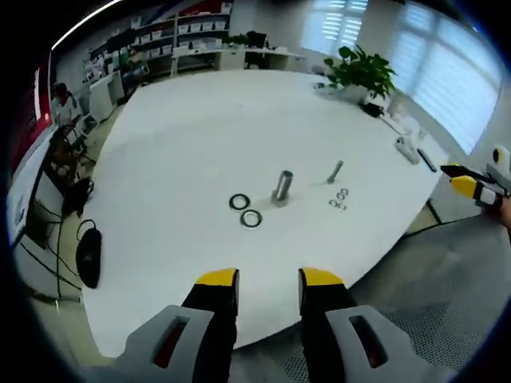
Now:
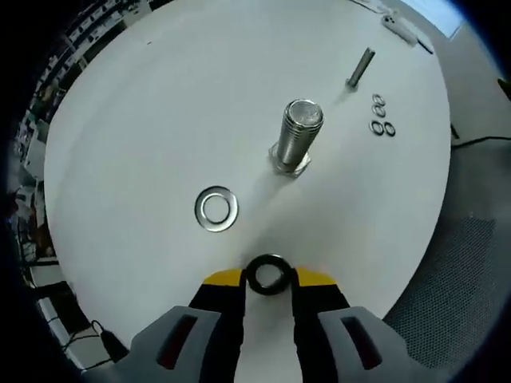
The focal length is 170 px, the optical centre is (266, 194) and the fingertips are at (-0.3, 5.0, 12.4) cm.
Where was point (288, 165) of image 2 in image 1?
[278, 200]
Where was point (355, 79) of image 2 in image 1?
[332, 177]
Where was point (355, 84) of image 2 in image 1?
[332, 180]
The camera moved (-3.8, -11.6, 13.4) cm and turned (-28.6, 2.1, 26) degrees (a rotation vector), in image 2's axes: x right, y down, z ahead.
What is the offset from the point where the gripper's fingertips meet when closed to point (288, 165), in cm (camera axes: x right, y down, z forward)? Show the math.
In image 1: (278, 200)
Lens distortion: small
Corrected for the turn = (278, 200) rotated by (28.6, -2.1, -26) degrees = (254, 107)
Shift in y = 107 − 165 = -58 px
Pixels from centre = 107 − 194 = -87 px
Depth = (focal length × move down − pixels from centre × move ahead) / shift = (170 × (-11.6) − (-87) × 13.4) / (-58) = (-1972 − (-1165.8)) / (-58) = -806.2 / (-58) = 13.9 cm
Right of the camera = (x − centre x) × depth / focal length = (288 − 266) × 13.9 / 170 = 1.8 cm
Down from the camera = (y − centre y) × depth / focal length = (165 − 194) × 13.9 / 170 = -2.4 cm
From the fingertips = (right, down, depth) − fingertips = (1.8, -2.4, 13.9) − (-0.3, 5.0, 12.4) = (2.1, -7.4, 1.5) cm
Between the fingers? no
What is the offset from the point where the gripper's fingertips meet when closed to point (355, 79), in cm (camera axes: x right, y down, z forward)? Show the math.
In image 1: (332, 177)
Lens distortion: too large to triangulate
Estimated depth ≈ 13.8 cm
Right of the camera ≈ 10.0 cm
Down from the camera ≈ -12.9 cm
From the fingertips = (right, down, depth) − fingertips = (10.0, -12.9, 13.8) − (-0.3, 5.0, 12.4) = (10.3, -17.9, 1.4) cm
Between the fingers? no
